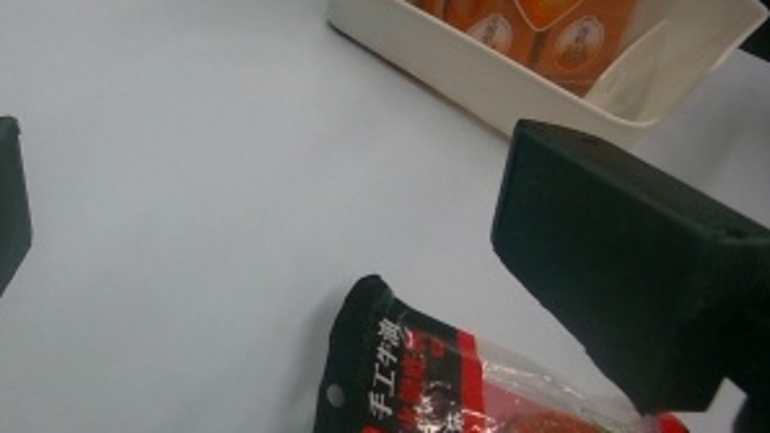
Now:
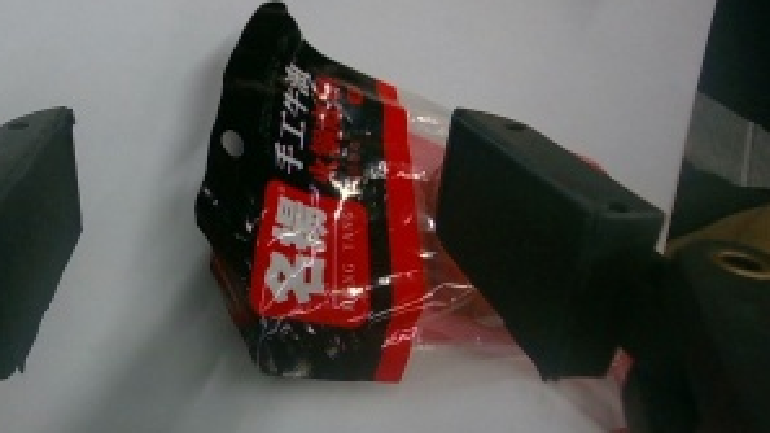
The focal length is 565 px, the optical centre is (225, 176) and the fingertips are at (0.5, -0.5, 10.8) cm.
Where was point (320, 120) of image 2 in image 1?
[407, 369]
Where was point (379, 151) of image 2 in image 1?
[457, 403]
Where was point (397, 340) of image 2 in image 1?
out of view
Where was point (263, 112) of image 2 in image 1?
[360, 366]
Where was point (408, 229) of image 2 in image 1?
out of view
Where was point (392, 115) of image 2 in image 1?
[469, 367]
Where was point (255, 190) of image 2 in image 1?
out of view
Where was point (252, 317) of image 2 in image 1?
out of view
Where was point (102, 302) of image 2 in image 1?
out of view
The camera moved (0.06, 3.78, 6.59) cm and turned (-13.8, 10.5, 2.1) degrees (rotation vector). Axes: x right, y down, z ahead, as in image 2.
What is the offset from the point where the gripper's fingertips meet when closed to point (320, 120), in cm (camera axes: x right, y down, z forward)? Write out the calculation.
Match in image 1: (407, 369)
Lens distortion: small
Without the rotation = (407, 369) rotated by (13.8, -10.5, -2.1) degrees = (296, 217)
Parallax in y = 217 - 120 = 97 px
Pixels from centre = 217 - 176 = 41 px
Depth = (focal length · move down - pixels from centre · move ahead) / parallax = (565 · 3.78 - 41 · 6.59) / 97 = (2135.7 - 270.19) / 97 = 1865.51 / 97 = 19.2 cm
Right of the camera = (x - centre x) · depth / focal length = (320 - 225) · 19.2 / 565 = 3.2 cm
Down from the camera = (y - centre y) · depth / focal length = (120 - 176) · 19.2 / 565 = -1.9 cm
Offset = (right, down, depth) - fingertips = (3.2, -1.9, 19.2) - (0.5, -0.5, 10.8) = (2.7, -1.4, 8.4) cm
Between the fingers? no
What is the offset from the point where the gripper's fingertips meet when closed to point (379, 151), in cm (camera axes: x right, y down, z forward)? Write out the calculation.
Match in image 1: (457, 403)
Lens distortion: small
Without the rotation = (457, 403) rotated by (13.8, -10.5, -2.1) degrees = (338, 243)
Parallax in y = 243 - 151 = 92 px
Pixels from centre = 243 - 176 = 67 px
Depth = (focal length · move down - pixels from centre · move ahead) / parallax = (565 · 3.78 - 67 · 6.59) / 92 = (2135.7 - 441.53) / 92 = 1694.17 / 92 = 18.4 cm
Right of the camera = (x - centre x) · depth / focal length = (379 - 225) · 18.4 / 565 = 5.0 cm
Down from the camera = (y - centre y) · depth / focal length = (151 - 176) · 18.4 / 565 = -0.8 cm
Offset = (right, down, depth) - fingertips = (5.0, -0.8, 18.4) - (0.5, -0.5, 10.8) = (4.5, -0.3, 7.6) cm
Between the fingers? no
